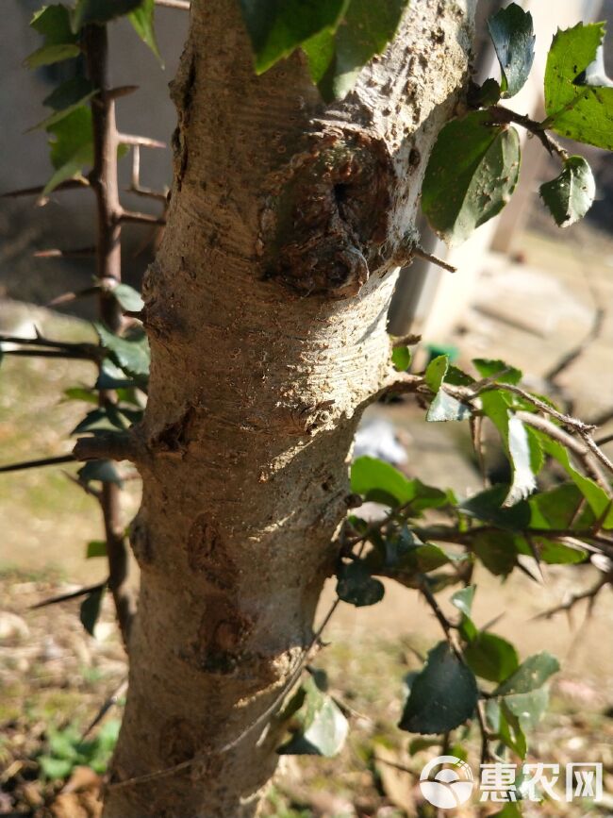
<question>Estimate the distance that separates the knot on trunk at 329,214 and the green leaf at 470,175. Report lengths in centimeters.</question>
<answer>6.4cm</answer>
<question>camera to the surface at 204,104 distance pls
Report lengths in centimeters.</question>
<answer>34.3cm</answer>
<question>Please give distance of the surface at 207,623 from the thin twig at 529,126. Report lengths in centimeters.</question>
<answer>20.9cm</answer>
<question>How far does the thin twig at 529,126 lie from the point of view of this shot? Report lengths in centimeters.</question>
<answer>36.7cm</answer>
<question>Which is nearer in depth, the surface at 207,623 or the surface at 265,237?</question>
<answer>the surface at 265,237</answer>
<question>Depth of the knot on trunk at 329,214 from the viewer? Report lengths in centimeters.</question>
<answer>33.8cm</answer>
